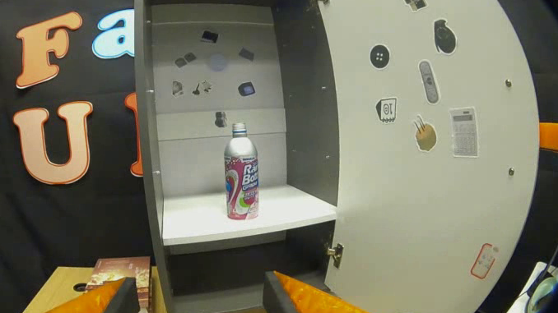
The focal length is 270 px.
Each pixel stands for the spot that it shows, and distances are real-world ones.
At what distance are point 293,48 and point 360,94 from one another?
95 mm

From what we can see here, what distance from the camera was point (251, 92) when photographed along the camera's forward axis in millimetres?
230

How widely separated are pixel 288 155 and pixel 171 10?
0.187 meters

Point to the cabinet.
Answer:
(152, 133)

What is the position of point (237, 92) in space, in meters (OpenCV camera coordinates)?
(-0.035, -0.065, 0.225)

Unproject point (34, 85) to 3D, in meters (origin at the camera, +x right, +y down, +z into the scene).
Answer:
(-0.260, -0.098, 0.186)

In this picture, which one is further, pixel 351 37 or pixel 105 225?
pixel 105 225

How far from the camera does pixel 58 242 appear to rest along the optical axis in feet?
0.705

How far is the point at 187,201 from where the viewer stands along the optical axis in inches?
7.50

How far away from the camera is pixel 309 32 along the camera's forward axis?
184mm

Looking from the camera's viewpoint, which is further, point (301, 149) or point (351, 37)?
point (301, 149)

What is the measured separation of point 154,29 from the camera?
0.189 metres

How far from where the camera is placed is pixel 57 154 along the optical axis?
0.678 feet

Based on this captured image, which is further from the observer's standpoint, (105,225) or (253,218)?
(105,225)

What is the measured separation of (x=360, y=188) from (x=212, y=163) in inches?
4.97

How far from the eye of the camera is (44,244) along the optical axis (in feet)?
0.680

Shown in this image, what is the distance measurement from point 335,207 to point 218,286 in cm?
10.7

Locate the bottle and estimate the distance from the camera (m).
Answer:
[240,172], 0.145 m

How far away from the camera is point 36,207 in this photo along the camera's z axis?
0.201 metres
